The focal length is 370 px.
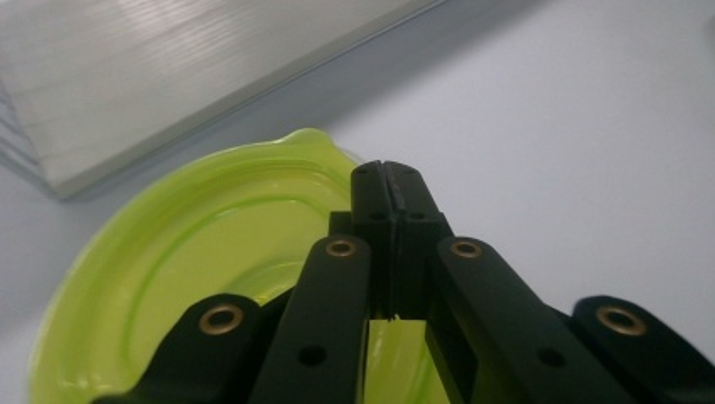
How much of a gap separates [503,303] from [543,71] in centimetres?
21.1

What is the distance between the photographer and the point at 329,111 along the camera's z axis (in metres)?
0.21

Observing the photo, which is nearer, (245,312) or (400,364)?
(245,312)

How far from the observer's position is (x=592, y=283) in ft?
0.54

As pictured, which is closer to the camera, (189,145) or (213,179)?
(213,179)

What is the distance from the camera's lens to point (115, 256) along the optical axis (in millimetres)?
141

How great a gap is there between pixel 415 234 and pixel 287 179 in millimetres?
99

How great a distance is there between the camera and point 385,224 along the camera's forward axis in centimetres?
8.7

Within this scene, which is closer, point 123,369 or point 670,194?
point 123,369

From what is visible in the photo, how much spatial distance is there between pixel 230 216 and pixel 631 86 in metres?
0.24

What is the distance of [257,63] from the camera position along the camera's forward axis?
20.4cm

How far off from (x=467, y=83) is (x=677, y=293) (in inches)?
5.84

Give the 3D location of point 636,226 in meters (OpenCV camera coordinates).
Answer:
(0.137, 0.012, 0.179)

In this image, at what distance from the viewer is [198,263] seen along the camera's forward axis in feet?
0.52

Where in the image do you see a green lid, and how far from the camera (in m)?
[193, 253], 0.159 m

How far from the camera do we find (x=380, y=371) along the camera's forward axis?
12.5 cm

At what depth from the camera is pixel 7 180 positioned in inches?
7.17

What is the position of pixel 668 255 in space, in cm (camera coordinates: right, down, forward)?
(14.7, 2.5, 17.2)
